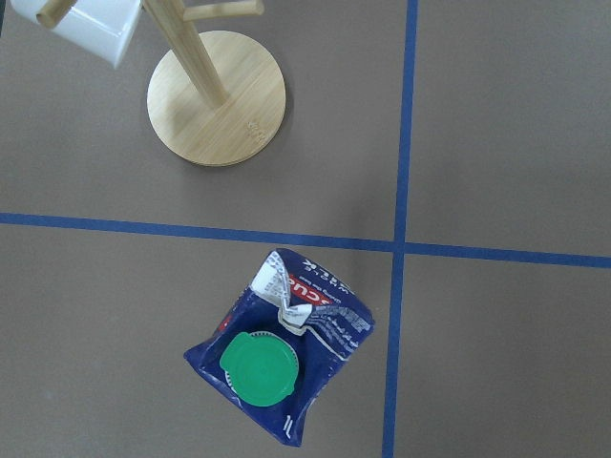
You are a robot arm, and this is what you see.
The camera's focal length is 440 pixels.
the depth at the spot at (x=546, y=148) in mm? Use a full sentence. In camera coordinates, the spot at (x=546, y=148) has a depth of 398 millimetres.
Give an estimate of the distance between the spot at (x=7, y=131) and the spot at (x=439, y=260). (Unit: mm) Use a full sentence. The distance separating the spot at (x=7, y=131) and the spot at (x=439, y=260) is roughly 417 millimetres.
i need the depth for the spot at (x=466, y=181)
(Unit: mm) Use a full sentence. The spot at (x=466, y=181) is at a depth of 398 millimetres.
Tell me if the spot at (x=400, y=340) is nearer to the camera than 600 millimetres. Yes.
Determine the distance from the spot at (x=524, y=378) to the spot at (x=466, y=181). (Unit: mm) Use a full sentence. The distance of the spot at (x=524, y=378) from the spot at (x=466, y=181) is about 177 millimetres.
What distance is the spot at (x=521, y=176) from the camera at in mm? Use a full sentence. The spot at (x=521, y=176) is at a depth of 397 millimetres.
